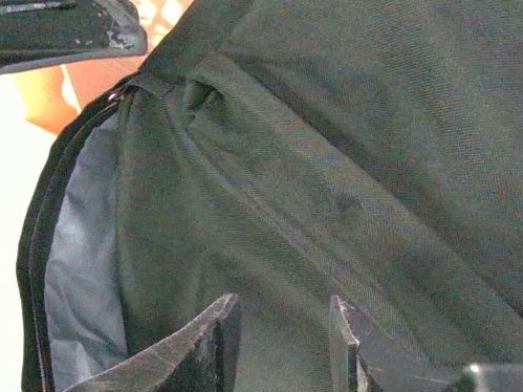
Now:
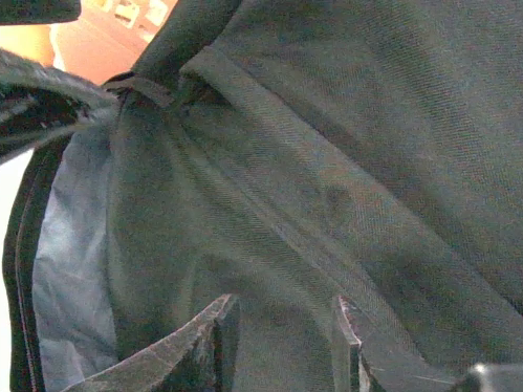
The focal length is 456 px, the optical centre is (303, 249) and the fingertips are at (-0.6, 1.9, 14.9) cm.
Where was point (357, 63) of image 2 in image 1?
[365, 71]
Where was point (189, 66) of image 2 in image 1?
[196, 71]
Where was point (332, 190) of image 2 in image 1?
[338, 195]
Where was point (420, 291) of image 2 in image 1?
[426, 296]
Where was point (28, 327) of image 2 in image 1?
[40, 326]
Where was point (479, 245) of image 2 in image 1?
[483, 252]
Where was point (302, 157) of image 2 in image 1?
[308, 163]
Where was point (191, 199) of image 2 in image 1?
[197, 201]
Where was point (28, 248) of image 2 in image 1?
[42, 251]
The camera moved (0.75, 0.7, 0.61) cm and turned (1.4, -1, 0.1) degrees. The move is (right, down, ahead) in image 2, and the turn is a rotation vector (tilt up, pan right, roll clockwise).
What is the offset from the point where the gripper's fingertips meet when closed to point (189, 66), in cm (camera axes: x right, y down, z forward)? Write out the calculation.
Match in image 1: (196, 71)
Lens distortion: small
Corrected for the turn = (196, 71) rotated by (-1.4, 1, -0.1) degrees = (205, 85)
Parallax in y = 85 - 66 = 19 px
Pixels from centre = 85 - 249 = -164 px
Depth = (focal length * move down - pixels from centre * move ahead) / parallax = (456 * 0.7 - (-164) * 0.61) / 19 = (319.2 - (-100.04)) / 19 = 419.24 / 19 = 22.1 cm
Right of the camera = (x - centre x) * depth / focal length = (189 - 303) * 22.1 / 456 = -5.5 cm
Down from the camera = (y - centre y) * depth / focal length = (66 - 249) * 22.1 / 456 = -8.9 cm
From the fingertips = (right, down, depth) - fingertips = (-5.5, -8.9, 22.1) - (-0.6, 1.9, 14.9) = (-4.9, -10.8, 7.2) cm
Between the fingers? no
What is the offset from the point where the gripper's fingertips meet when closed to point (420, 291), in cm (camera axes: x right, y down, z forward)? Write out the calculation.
Match in image 1: (426, 296)
Lens distortion: small
Corrected for the turn = (426, 296) rotated by (-1.4, 1, -0.1) degrees = (435, 307)
Parallax in y = 307 - 291 = 16 px
Pixels from centre = 307 - 249 = 58 px
Depth = (focal length * move down - pixels from centre * move ahead) / parallax = (456 * 0.7 - 58 * 0.61) / 16 = (319.2 - 35.38) / 16 = 283.82 / 16 = 17.7 cm
Right of the camera = (x - centre x) * depth / focal length = (420 - 303) * 17.7 / 456 = 4.5 cm
Down from the camera = (y - centre y) * depth / focal length = (291 - 249) * 17.7 / 456 = 1.6 cm
From the fingertips = (right, down, depth) - fingertips = (4.5, 1.6, 17.7) - (-0.6, 1.9, 14.9) = (5.1, -0.3, 2.8) cm
Between the fingers? no
